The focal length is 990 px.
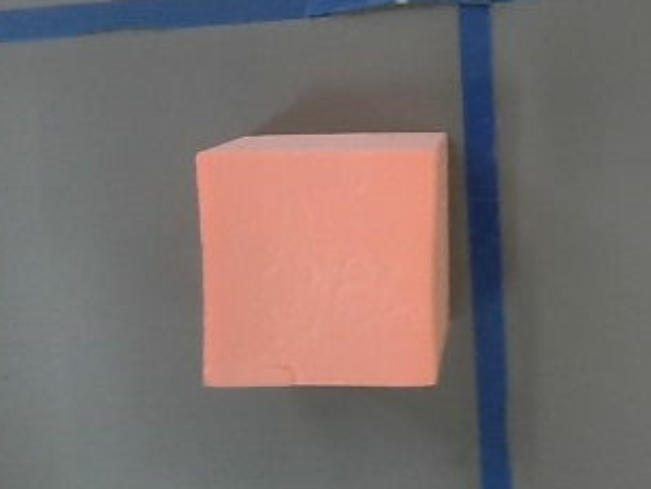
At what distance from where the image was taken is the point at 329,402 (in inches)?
12.55

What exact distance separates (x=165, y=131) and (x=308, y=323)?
92 mm

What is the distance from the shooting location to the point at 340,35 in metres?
0.295

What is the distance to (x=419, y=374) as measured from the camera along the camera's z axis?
24.9 cm

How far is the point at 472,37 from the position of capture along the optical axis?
289 millimetres

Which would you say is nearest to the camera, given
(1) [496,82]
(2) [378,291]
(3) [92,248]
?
(2) [378,291]

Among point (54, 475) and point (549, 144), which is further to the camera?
point (54, 475)

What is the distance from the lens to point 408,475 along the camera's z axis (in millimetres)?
320

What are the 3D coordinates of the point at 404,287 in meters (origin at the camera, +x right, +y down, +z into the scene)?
(0.020, 0.010, 0.245)

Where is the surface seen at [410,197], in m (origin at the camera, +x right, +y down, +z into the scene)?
(0.021, -0.011, 0.240)

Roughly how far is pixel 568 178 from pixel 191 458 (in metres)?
0.150

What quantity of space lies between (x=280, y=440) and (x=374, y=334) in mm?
89

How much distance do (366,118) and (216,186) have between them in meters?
0.069

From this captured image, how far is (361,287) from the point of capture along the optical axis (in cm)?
24.7

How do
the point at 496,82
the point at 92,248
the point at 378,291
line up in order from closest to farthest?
the point at 378,291 → the point at 496,82 → the point at 92,248

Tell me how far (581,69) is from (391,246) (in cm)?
9.0

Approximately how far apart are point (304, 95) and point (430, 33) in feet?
0.139

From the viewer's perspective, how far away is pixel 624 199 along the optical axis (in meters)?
0.292

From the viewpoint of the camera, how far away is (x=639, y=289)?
0.974 ft

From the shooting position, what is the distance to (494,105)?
11.51 inches

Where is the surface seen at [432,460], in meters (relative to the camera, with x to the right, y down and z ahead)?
(0.034, 0.068, 0.317)

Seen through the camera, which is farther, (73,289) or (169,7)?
(73,289)

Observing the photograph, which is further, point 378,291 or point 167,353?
point 167,353
